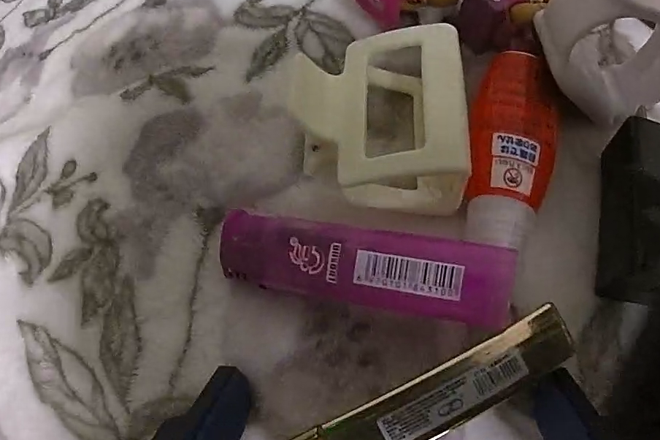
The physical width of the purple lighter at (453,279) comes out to 19 mm.
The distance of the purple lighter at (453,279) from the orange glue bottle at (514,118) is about 53 mm.
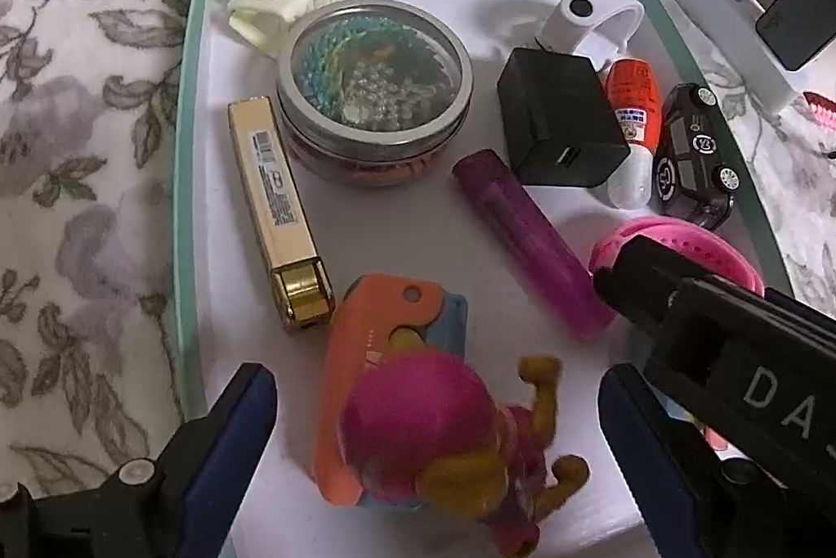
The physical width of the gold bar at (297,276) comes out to 16 mm.
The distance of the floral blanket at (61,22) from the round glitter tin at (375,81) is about 175 mm.
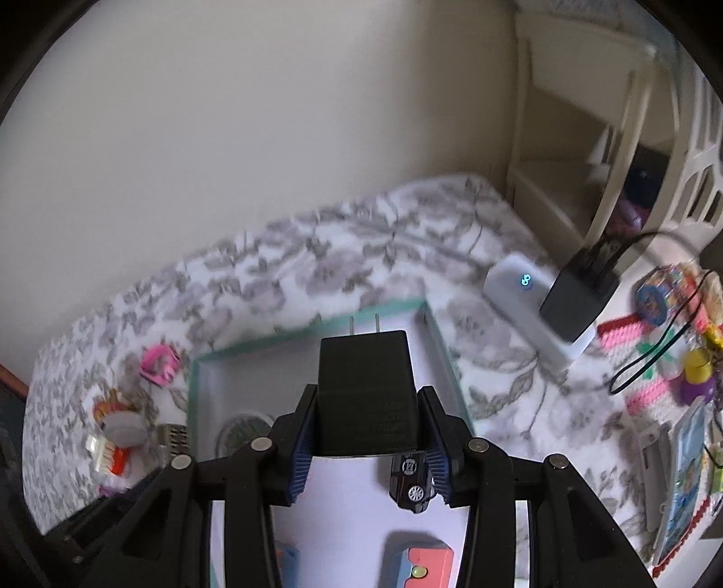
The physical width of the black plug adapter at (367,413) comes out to 38 mm.
